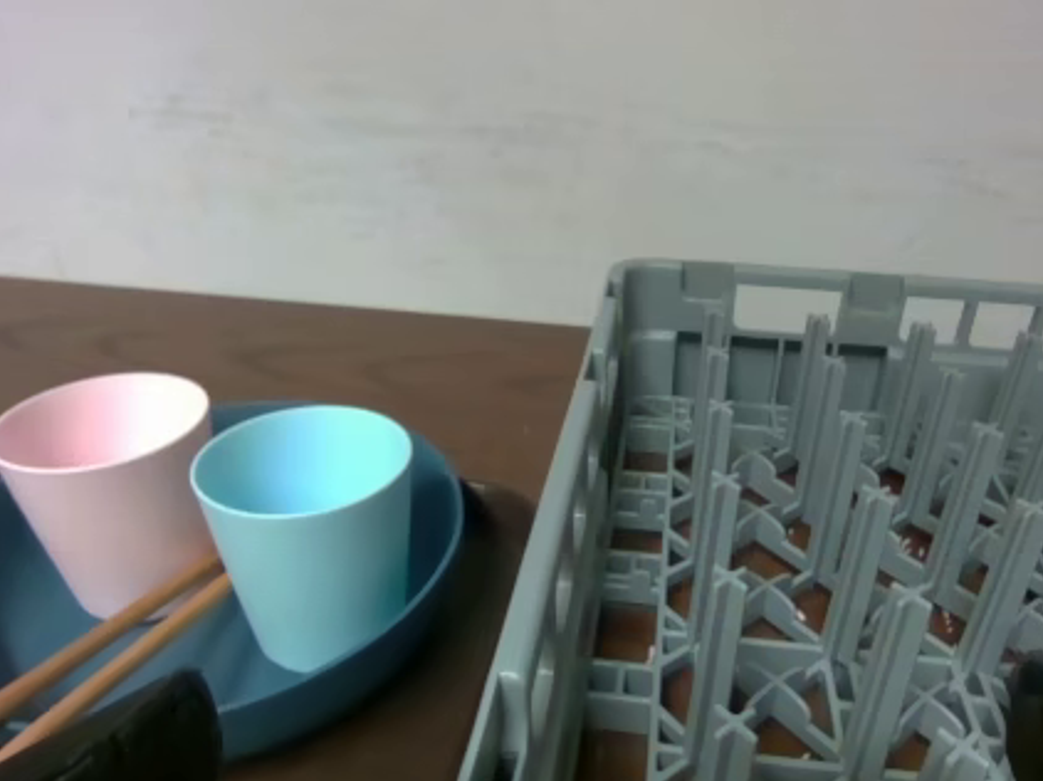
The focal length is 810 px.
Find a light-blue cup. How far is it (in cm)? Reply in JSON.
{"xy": [302, 470], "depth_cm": 31.5}
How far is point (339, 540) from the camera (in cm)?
26.2
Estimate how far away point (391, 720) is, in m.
0.296
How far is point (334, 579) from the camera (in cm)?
27.1
